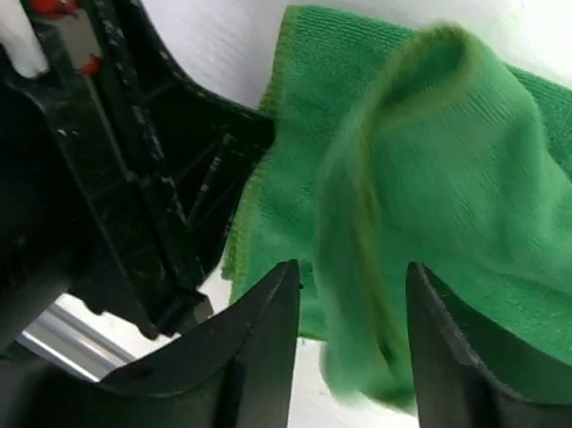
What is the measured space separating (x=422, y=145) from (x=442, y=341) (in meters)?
0.11

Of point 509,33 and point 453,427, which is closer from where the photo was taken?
point 453,427

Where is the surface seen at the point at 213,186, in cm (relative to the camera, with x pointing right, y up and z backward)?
(-2.4, 0.9, -18.5)

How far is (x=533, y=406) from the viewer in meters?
0.04

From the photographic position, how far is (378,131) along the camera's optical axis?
0.632 feet

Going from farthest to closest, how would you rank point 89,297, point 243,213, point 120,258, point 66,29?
1. point 243,213
2. point 89,297
3. point 120,258
4. point 66,29

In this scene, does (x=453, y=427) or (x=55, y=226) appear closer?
(x=453, y=427)

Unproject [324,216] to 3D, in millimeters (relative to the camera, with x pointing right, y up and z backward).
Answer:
(15, -1, -209)

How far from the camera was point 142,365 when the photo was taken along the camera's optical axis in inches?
3.21

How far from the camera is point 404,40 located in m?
0.19

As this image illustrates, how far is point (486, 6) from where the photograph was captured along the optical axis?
182 mm

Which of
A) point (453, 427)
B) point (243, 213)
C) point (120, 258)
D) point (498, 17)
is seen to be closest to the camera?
point (453, 427)

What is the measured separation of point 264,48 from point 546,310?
154 millimetres

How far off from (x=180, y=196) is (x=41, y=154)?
62 mm

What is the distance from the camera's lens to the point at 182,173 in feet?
0.56

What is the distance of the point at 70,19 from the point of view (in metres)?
0.10

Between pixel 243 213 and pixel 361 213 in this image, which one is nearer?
pixel 361 213

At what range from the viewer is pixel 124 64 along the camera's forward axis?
119 mm

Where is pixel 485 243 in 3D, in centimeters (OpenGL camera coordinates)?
(7.3, -1.1, -19.1)

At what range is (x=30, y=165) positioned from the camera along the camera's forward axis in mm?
114

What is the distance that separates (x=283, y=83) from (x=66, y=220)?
0.12 meters
